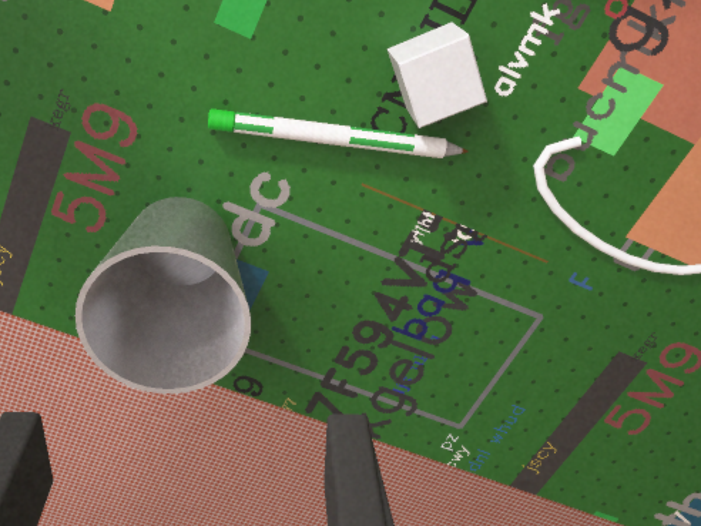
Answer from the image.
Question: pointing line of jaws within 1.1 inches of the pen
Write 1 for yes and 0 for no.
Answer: 0

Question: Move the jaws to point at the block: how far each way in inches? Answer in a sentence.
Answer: The alignment correction needed for the block in the gripper's own frame is 3.7 inches right and 1.0 inches up.

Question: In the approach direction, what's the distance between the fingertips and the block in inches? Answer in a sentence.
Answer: Depth-wise, along the approach, the block lies in front of the fingers by 8.7 inches.

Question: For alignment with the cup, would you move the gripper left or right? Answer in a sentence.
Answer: Compared with the jaws, the cup is off to the left.

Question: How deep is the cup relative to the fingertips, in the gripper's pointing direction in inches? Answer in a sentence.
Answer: The approach-axis offset between the TCP and the cup is 9.1 inches.

